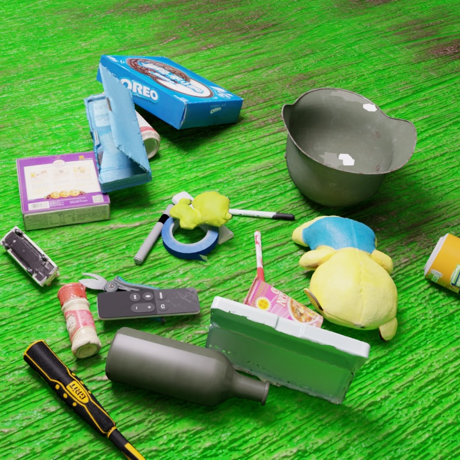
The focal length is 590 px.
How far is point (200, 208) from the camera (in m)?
0.937
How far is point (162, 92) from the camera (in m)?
1.158
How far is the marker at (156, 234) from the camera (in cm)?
96.6
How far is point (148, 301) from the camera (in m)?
0.839
